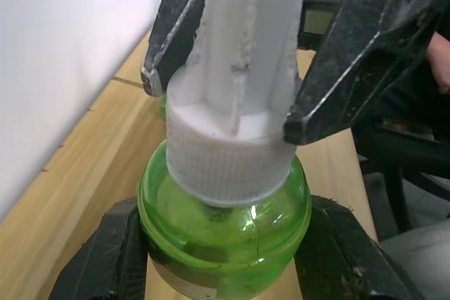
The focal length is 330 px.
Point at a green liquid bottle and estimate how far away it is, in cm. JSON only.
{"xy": [225, 239], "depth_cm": 6.6}
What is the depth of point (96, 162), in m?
0.297
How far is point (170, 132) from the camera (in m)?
0.061
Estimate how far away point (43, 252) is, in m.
0.231
